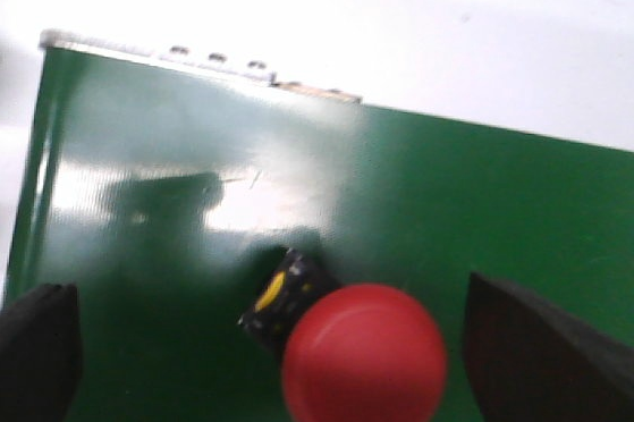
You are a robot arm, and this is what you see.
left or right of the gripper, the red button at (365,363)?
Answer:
right
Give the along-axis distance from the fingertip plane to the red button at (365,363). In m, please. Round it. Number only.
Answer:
0.01
